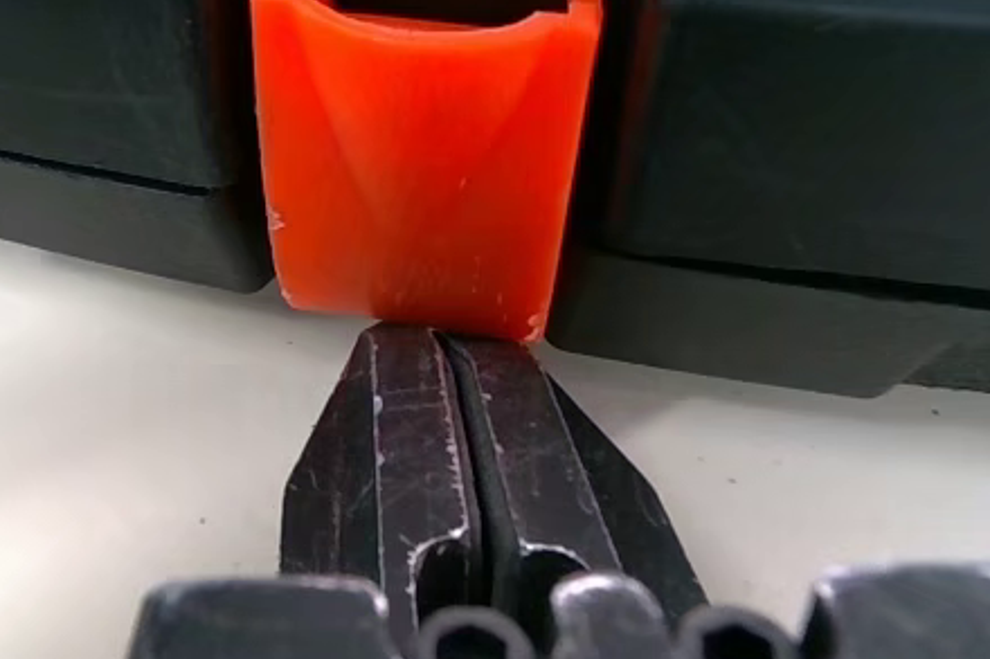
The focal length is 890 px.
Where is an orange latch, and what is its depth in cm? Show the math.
Pixel: (419, 138)
Edges: (260, 129), (574, 158)
Apparent size = √((574 − 260)² + (158 − 129)²) = 315 px
Actual size ≈ 2.6 cm
Distance = focal length × actual size ÷ apparent size = 890 × 2.6 ÷ 315 = 7.3 cm
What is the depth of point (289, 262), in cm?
8.7
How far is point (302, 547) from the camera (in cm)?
6.5
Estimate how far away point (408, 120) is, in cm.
7.1
